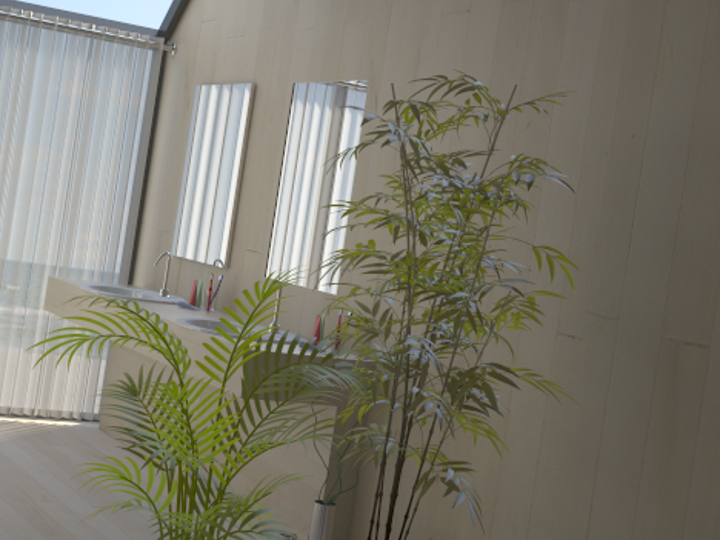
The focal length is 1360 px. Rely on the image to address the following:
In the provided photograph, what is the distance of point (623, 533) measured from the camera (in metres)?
3.91

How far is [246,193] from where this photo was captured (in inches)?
246

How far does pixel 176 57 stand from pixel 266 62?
3.70ft

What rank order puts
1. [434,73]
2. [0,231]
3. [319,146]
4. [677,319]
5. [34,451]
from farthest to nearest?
[0,231] → [34,451] → [319,146] → [434,73] → [677,319]

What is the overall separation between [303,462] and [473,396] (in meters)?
1.56

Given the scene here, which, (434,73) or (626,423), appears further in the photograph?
(434,73)

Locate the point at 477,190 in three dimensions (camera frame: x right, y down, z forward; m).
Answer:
(0.32, -0.22, 3.80)

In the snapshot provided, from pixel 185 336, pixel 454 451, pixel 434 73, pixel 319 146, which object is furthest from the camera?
pixel 319 146

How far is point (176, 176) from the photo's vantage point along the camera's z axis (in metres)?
6.99

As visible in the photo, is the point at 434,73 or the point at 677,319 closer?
the point at 677,319

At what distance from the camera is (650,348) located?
12.8ft

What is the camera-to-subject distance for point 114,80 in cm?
710

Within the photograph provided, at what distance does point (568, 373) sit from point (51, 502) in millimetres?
2294

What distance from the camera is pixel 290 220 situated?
230 inches

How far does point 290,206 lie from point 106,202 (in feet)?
5.44

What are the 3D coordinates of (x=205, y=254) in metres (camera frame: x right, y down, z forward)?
(-0.74, -0.07, 6.50)

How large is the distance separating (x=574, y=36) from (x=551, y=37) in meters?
0.11

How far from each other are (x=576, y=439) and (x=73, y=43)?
3.92 meters

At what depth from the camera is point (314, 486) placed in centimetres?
514

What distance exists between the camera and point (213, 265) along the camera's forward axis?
647cm

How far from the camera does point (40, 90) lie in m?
6.88

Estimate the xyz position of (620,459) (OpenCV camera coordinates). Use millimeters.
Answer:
(731, 531, 3945)

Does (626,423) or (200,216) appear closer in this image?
(626,423)
